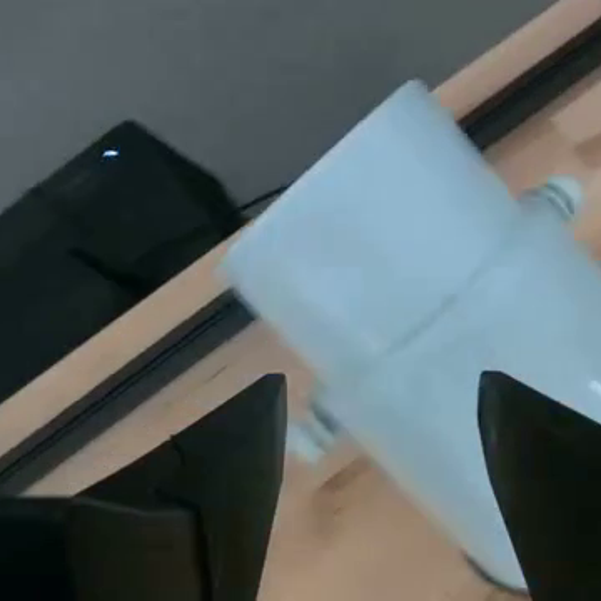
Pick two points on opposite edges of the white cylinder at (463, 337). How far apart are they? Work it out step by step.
True size ≈ 11.4 cm
Edges: (296, 451), (587, 255)
Apparent size = √((587 - 296)² + (451 - 255)²) = 351 px
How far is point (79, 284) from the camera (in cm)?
30.5
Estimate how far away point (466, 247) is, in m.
0.15
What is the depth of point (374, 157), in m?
0.14
